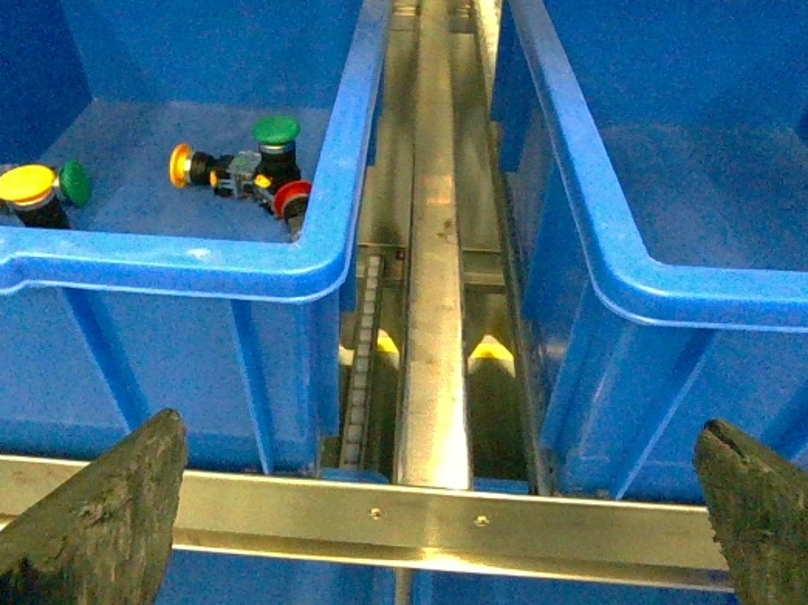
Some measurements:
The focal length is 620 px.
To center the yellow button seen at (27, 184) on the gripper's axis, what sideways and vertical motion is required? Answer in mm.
The gripper should go 261 millimeters left and 84 millimeters down.
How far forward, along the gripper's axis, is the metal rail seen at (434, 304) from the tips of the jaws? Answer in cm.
Looks like 25.9 centimeters.
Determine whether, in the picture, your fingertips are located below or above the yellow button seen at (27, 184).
In the picture, the fingertips are below the yellow button seen at (27, 184).
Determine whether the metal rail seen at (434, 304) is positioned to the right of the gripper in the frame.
yes
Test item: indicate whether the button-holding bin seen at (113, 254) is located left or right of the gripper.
Confirmed: left.
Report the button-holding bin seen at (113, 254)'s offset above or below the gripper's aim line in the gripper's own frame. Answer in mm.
Move 28 millimeters down.
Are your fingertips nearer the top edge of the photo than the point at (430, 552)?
Yes.
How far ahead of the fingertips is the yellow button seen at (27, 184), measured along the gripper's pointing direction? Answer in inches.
Still 13.9 inches.
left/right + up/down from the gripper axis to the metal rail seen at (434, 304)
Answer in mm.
Aligning the claw with the metal rail seen at (434, 304) in the tool frame takes 31 millimeters right and 130 millimeters down.
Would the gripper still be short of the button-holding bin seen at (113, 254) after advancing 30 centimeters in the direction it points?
no
